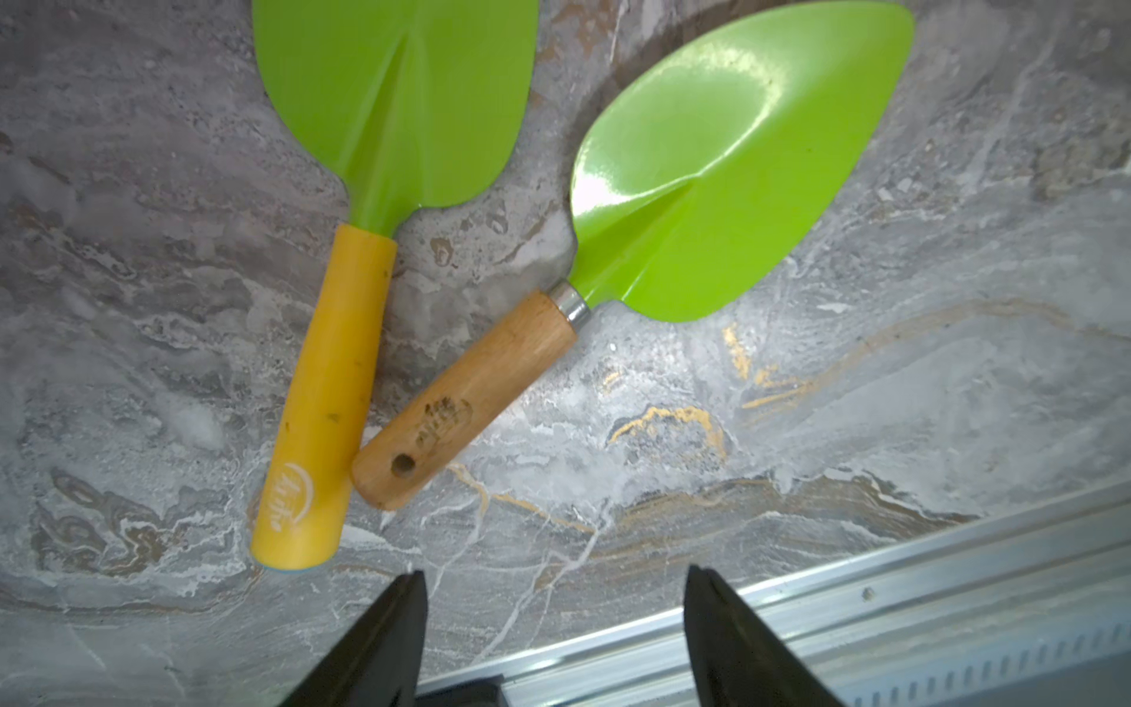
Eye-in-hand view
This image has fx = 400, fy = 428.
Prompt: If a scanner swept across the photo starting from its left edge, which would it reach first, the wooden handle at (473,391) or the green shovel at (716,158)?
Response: The wooden handle

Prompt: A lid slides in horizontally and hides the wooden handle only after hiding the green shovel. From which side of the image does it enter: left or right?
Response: Right

